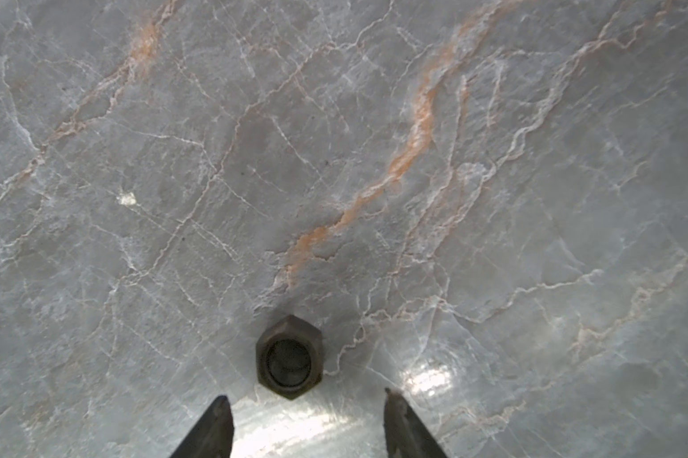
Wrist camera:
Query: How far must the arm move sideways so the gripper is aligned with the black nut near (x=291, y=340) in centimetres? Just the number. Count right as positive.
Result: -0.4
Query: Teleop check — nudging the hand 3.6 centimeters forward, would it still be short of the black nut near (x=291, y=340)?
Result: no
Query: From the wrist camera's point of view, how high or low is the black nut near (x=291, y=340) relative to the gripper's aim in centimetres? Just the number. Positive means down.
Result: -1.0
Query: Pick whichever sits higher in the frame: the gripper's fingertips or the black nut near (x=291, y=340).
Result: the black nut near (x=291, y=340)
